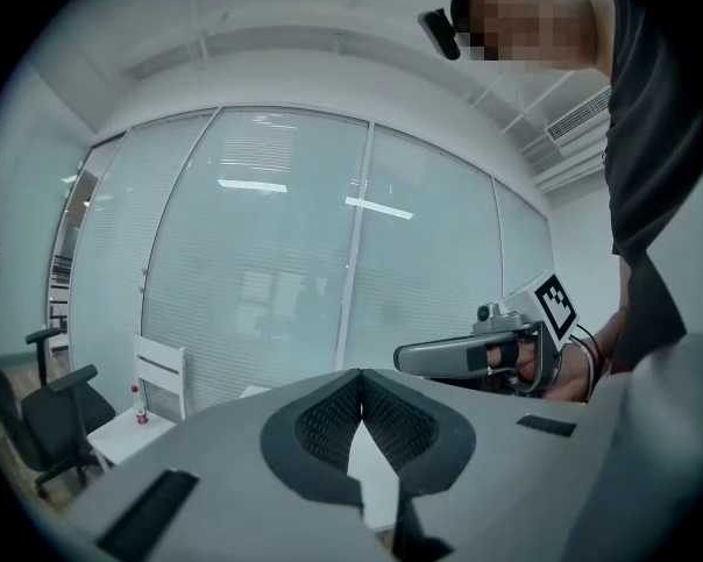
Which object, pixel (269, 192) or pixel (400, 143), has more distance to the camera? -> pixel (400, 143)
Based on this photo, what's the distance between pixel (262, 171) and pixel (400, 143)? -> about 89.9 cm
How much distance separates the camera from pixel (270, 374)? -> about 69.1 cm
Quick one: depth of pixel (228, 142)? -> about 76.6 cm
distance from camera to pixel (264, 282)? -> about 73.7 cm
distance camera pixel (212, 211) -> about 71.5 cm
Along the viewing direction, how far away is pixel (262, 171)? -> about 79.1 cm
